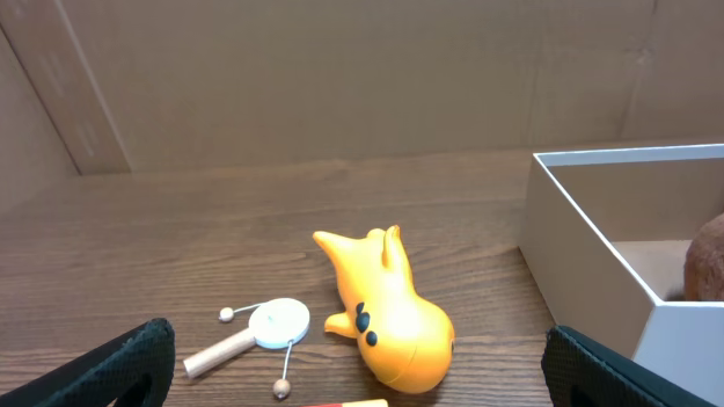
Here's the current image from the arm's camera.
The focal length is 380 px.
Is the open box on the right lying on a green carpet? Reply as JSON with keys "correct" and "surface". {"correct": false, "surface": "brown wood-grain"}
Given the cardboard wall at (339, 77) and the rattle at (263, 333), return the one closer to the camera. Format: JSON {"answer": "rattle"}
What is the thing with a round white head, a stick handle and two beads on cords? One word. Rattle
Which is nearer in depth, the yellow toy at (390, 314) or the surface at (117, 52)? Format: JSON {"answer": "yellow toy at (390, 314)"}
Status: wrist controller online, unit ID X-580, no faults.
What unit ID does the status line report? The unit ID is X-580.
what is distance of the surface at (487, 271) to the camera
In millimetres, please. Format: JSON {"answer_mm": 357}
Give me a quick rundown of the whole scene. A yellow-orange toy and a small drum rattle with a pale handle lie on a brown wood-grain surface, with brown cardboard walls behind. On the right is an open white box with something brown and rounded inside. Two dark gripper fingers show at the lower edges, and part of a red and yellow item pokes in at the bottom.
